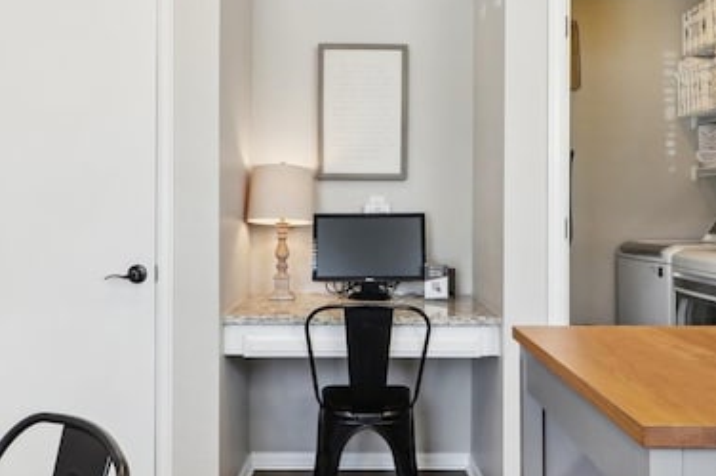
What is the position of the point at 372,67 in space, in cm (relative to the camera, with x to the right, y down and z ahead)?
(7, -83, 327)

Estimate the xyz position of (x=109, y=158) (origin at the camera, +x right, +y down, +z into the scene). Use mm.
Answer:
(-929, -298, 2539)

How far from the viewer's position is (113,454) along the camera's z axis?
1.11 metres

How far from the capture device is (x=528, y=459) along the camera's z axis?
1515mm

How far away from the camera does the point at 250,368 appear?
3.23 meters

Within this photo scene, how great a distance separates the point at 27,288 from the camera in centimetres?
257

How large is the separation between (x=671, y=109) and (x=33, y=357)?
12.2 ft

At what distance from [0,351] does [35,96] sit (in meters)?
0.96

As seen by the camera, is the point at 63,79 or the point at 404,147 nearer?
the point at 63,79

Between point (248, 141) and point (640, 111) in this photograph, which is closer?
point (248, 141)

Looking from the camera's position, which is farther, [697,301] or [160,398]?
[697,301]

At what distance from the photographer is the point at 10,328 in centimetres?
258

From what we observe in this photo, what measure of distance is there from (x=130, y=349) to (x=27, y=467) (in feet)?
1.92

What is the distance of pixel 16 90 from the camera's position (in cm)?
253

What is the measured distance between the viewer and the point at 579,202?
4.19 meters

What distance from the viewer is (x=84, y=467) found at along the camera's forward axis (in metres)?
1.17

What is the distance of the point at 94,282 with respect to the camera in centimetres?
257

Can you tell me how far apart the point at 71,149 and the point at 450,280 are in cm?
176

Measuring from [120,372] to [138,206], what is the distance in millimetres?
620

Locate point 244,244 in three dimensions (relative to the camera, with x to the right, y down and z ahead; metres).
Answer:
(-0.52, 0.03, 3.12)

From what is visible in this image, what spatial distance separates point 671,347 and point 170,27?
6.63ft

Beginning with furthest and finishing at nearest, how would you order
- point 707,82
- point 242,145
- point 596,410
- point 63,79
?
point 707,82, point 242,145, point 63,79, point 596,410

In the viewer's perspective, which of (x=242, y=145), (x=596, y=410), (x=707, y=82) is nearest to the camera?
(x=596, y=410)
